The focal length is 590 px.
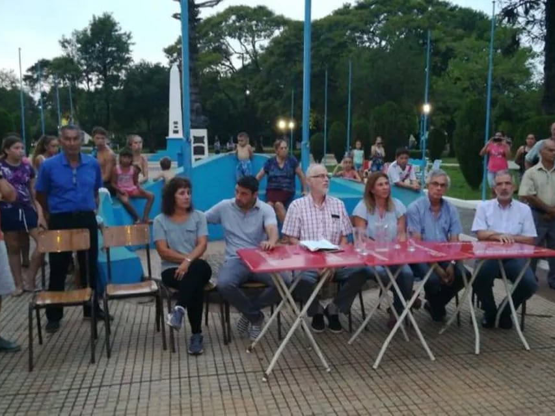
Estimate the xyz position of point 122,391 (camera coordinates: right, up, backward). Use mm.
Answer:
(-978, -1162, -3737)

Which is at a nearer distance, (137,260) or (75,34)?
(137,260)

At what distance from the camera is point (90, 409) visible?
3500mm

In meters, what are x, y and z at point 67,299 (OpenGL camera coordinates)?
(-1.48, -0.65, -4.20)

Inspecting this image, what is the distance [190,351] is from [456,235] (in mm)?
2378

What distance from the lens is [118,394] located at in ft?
12.1

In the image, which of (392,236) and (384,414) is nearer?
(384,414)

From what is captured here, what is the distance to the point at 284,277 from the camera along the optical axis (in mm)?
4485

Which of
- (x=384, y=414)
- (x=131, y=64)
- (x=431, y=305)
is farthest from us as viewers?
(x=131, y=64)

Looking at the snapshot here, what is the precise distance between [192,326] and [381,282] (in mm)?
1462

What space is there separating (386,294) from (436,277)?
22.7 inches

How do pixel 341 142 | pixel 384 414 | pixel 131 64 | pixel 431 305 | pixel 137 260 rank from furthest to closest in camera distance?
pixel 131 64
pixel 341 142
pixel 137 260
pixel 431 305
pixel 384 414

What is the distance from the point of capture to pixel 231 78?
4279 cm

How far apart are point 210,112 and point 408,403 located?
42.6 metres

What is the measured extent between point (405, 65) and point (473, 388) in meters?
31.2

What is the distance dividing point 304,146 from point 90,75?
50.5m

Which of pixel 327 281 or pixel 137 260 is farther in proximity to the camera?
pixel 137 260

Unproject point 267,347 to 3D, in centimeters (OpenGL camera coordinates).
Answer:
(-8, -106, -448)

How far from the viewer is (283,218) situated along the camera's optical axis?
309 inches

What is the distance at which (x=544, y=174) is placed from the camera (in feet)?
19.1

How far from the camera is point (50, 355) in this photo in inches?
173

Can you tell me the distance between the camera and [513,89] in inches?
1285

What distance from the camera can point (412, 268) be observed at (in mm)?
4895
